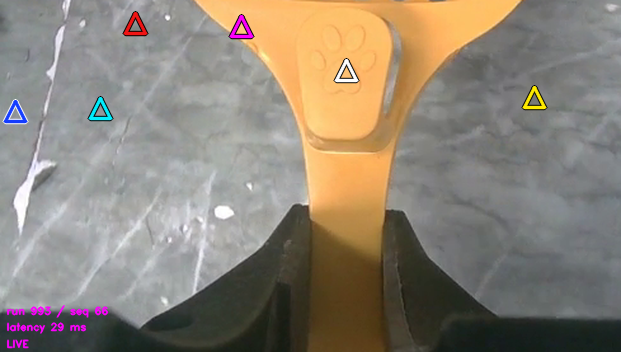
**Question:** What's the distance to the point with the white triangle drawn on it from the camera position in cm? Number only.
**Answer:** 10

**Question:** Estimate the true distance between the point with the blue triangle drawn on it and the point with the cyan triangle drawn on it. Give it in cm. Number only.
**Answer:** 4

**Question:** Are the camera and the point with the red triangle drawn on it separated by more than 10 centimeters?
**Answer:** Yes

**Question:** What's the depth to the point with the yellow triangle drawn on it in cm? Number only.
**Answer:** 20

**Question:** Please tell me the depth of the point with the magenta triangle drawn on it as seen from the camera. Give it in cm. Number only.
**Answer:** 11

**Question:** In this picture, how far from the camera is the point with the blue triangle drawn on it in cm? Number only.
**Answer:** 24

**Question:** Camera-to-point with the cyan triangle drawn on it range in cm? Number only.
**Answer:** 24

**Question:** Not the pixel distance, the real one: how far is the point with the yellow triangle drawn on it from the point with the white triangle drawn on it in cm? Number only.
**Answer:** 13

